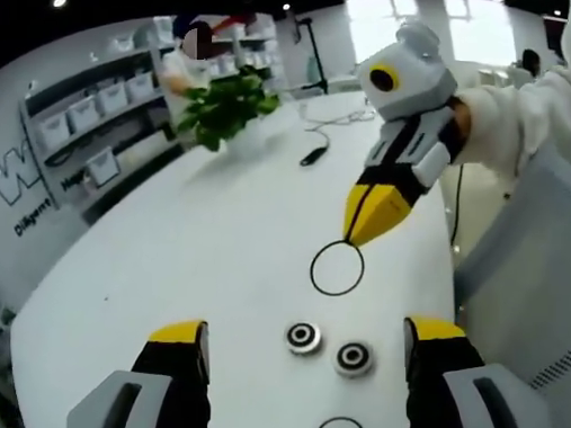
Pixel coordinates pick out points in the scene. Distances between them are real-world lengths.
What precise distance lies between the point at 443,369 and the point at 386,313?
0.207 metres

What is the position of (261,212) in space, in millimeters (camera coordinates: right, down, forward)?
(-49, -3, 497)

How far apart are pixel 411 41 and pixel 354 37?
545.1 centimetres

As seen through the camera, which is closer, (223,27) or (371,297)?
(371,297)

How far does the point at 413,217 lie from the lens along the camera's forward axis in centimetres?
35.5

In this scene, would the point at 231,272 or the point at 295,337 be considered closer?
the point at 295,337

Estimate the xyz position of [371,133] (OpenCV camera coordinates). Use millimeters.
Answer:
(281, -269, 730)

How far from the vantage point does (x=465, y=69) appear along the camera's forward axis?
130.77 inches

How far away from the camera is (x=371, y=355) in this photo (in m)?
0.191

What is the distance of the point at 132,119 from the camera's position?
222.5 centimetres

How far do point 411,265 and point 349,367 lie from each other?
0.164 metres

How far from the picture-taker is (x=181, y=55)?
1.251 metres

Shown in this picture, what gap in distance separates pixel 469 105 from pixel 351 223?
15.7 cm

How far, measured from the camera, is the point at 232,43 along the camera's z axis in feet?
9.178

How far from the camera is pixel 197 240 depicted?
0.474 metres

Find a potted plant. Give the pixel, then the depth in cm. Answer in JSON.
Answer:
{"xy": [228, 108], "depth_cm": 68.7}

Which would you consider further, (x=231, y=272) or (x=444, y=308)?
(x=231, y=272)

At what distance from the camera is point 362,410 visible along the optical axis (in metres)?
0.160
